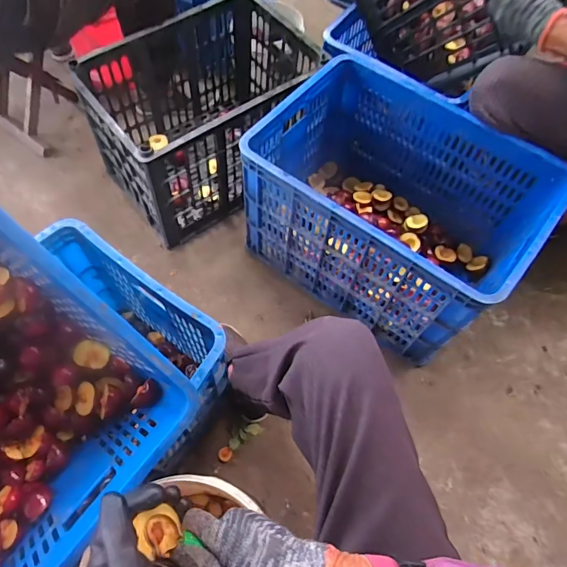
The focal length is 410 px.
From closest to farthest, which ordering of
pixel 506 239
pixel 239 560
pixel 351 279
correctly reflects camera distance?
pixel 239 560
pixel 351 279
pixel 506 239

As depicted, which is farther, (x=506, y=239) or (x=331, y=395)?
(x=506, y=239)

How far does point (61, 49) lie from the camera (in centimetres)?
134.6

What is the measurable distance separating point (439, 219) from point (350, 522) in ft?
2.787

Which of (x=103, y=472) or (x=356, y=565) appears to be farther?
(x=103, y=472)

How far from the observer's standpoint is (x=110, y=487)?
0.455 metres

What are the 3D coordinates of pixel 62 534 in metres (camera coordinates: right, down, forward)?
(-0.267, 0.302, 0.439)

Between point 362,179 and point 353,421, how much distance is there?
0.838 m

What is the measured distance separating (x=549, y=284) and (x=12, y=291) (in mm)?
1229

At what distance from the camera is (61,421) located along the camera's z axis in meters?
0.575

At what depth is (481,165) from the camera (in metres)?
0.936

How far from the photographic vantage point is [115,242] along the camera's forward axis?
1.070 metres

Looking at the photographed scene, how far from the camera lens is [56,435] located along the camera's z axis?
1.905 ft

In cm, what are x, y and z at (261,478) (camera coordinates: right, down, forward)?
(-4.7, 40.1, 78.9)

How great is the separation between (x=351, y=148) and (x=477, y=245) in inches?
15.36

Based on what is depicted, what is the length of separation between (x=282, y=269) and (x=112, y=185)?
0.527 meters

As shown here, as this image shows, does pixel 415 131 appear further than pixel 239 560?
Yes

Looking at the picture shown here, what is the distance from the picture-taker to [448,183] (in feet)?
3.320

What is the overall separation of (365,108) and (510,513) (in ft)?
3.004

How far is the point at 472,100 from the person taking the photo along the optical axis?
0.904 metres

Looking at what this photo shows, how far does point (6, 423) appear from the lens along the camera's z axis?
1.775 feet

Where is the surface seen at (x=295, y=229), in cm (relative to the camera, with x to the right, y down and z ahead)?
(2.1, -10.4, 88.7)

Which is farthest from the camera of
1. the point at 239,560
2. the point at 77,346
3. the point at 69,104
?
the point at 69,104
